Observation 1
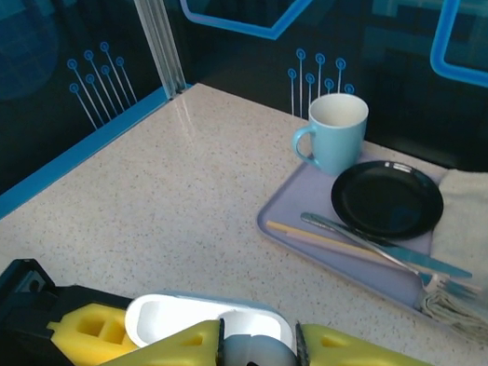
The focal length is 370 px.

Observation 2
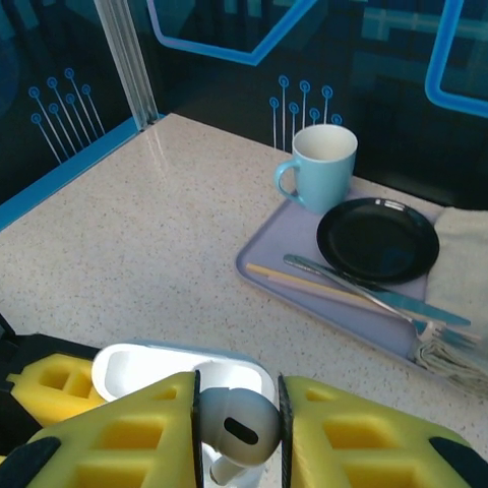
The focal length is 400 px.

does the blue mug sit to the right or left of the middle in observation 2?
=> Right.
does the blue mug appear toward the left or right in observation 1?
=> Right.
